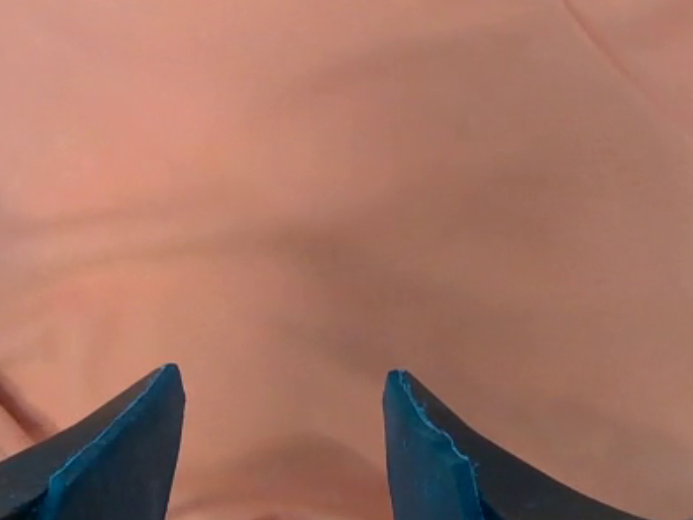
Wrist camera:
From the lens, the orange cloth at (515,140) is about 176 millimetres away.
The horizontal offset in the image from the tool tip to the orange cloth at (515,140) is 58 millimetres right.
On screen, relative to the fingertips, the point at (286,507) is lower.
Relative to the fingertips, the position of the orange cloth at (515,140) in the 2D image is higher.
